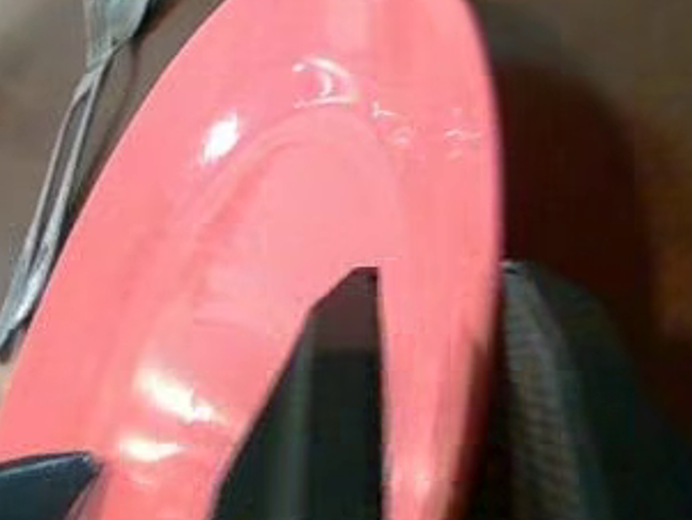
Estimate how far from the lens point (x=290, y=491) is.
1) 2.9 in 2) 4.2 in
1) 2.9 in
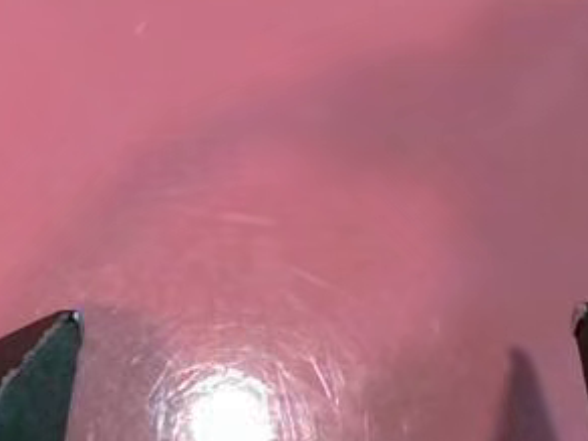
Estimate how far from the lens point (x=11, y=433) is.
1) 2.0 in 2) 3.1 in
2) 3.1 in
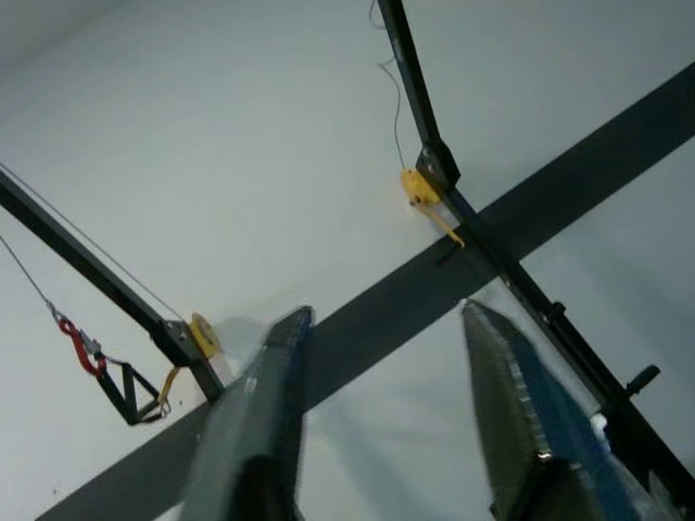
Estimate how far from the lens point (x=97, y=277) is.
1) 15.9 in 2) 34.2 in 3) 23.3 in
2) 34.2 in
